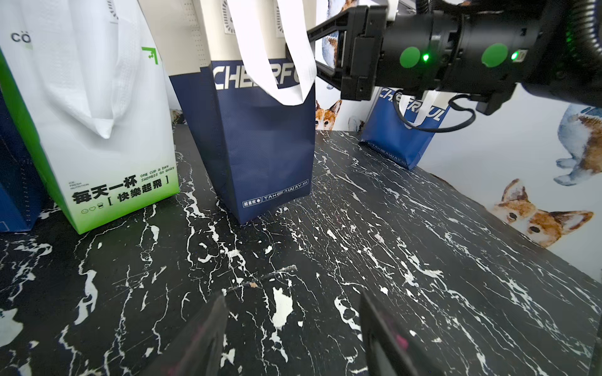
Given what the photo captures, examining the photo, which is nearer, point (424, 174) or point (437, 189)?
point (437, 189)

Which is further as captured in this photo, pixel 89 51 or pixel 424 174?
pixel 424 174

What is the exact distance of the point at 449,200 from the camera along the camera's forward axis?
0.560 meters

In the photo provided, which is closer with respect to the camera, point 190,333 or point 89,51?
point 190,333

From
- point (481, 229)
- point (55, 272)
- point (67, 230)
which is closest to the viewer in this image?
point (55, 272)

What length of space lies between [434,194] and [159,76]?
2.089 ft

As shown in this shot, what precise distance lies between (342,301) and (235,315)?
0.127 metres

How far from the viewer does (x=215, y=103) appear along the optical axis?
0.631 feet

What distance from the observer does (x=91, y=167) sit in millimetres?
214

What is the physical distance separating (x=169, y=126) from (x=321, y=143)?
45.1 cm

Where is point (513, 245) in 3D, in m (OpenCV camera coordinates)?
(0.482, 0.129, 0.461)

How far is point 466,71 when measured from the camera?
0.165 m

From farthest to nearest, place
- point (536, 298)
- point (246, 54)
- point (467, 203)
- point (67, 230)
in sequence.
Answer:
point (467, 203), point (536, 298), point (67, 230), point (246, 54)

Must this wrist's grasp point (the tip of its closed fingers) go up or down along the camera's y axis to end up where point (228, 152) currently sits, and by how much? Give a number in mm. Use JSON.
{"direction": "up", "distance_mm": 80}

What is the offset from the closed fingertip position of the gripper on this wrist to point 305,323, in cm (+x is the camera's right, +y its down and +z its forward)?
(1.2, 9.2, 13.3)

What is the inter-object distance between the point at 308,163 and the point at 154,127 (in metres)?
0.192

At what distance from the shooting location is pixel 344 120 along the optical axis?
82.1 centimetres

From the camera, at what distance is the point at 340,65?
0.198 m

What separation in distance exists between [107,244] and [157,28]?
222 mm

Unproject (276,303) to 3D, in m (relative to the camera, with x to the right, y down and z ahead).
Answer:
(-0.020, 0.127, 0.237)

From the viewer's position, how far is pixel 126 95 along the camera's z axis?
0.704ft

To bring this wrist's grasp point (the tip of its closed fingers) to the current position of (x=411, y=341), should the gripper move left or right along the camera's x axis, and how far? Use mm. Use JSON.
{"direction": "right", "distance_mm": 37}

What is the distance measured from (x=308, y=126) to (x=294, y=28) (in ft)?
0.313

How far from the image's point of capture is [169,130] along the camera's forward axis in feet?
0.890

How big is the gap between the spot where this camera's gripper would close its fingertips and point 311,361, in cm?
15.4

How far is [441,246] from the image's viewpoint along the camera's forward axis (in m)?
0.397

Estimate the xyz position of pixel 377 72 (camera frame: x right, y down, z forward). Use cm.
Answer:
(7.1, -9.0, 18.1)
